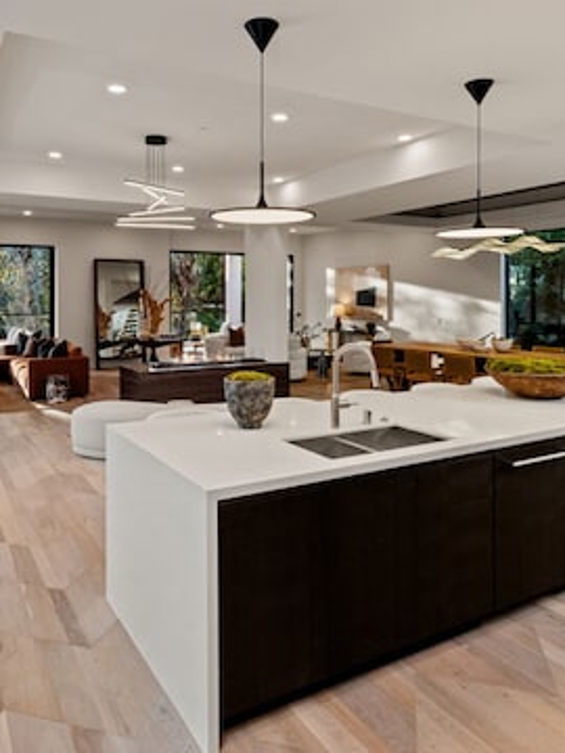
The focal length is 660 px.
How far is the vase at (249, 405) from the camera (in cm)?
275.4
